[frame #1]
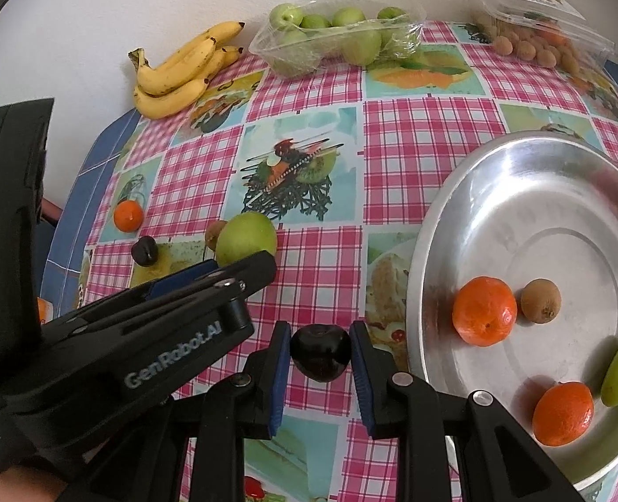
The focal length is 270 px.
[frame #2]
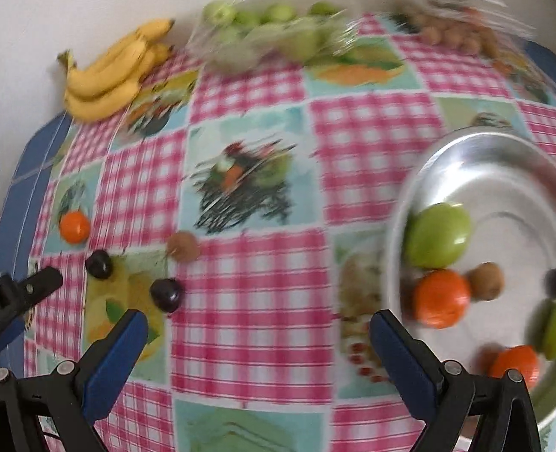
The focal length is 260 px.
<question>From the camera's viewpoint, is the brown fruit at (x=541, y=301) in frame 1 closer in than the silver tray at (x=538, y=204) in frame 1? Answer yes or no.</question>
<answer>yes</answer>
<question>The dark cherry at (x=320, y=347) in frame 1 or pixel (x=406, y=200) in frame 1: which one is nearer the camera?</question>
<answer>the dark cherry at (x=320, y=347) in frame 1</answer>
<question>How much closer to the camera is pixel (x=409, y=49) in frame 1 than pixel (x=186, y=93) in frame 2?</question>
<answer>3.1 inches</answer>
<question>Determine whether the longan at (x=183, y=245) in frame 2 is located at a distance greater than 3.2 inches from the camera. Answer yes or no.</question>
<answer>yes</answer>
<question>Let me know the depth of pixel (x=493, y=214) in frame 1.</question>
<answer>5.9 inches</answer>
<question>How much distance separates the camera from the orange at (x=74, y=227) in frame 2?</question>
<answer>8.8 inches</answer>
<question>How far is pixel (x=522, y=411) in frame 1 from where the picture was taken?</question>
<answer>4.1 inches</answer>
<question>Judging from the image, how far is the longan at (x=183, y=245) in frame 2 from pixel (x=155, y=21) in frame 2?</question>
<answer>13.7 inches</answer>
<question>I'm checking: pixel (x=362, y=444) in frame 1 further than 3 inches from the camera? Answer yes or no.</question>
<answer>yes</answer>
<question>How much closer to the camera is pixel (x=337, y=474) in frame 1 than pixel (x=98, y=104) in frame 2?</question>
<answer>6.5 inches</answer>
